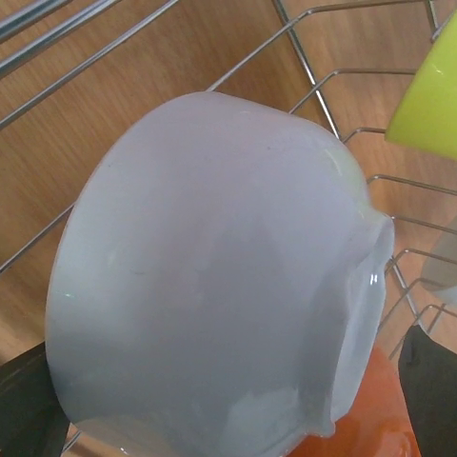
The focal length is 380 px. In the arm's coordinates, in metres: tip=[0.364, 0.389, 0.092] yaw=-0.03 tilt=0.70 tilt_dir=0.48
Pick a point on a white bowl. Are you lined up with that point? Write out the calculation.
White bowl: pixel (215, 299)
Where the gripper would land if lowered straight down: (239, 358)
Error right in the picture ≈ -0.018 m
Error up in the picture ≈ 0.023 m
Picture right, in the arm's axes = (cos(yaw), sin(yaw)) = (cos(-0.03), sin(-0.03)) = (1.000, -0.030)
Picture up, in the arm's axes = (-sin(yaw), cos(yaw)) = (0.030, 1.000)
Move = error right * picture right + error up * picture up = -0.018 * (1.000, -0.030) + 0.023 * (0.030, 1.000) = (-0.017, 0.024) m
Goal = tip + move = (0.364, 0.389) + (-0.017, 0.024) = (0.347, 0.413) m
Distance to move = sqrt((-0.017)^2 + 0.024^2) = 0.029 m
Lined up (within 0.02 m)? 0.029 >= 0.02, so no
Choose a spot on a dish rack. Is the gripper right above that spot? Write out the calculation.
Dish rack: pixel (46, 40)
Where the gripper would land if lowered straight down: (239, 358)
Error right in the picture ≈ -0.028 m
Error up in the picture ≈ 0.092 m
Picture right, in the arm's axes = (cos(yaw), sin(yaw)) = (cos(-0.03), sin(-0.03)) = (1.000, -0.030)
Picture up, in the arm's axes = (-sin(yaw), cos(yaw)) = (0.030, 1.000)
Move = error right * picture right + error up * picture up = -0.028 * (1.000, -0.030) + 0.092 * (0.030, 1.000) = (-0.025, 0.093) m
Goal = tip + move = (0.364, 0.389) + (-0.025, 0.093) = (0.339, 0.482) m
Distance to move = sqrt((-0.025)^2 + 0.093^2) = 0.096 m
Lined up (within 0.02 m)? 0.096 >= 0.02, so no
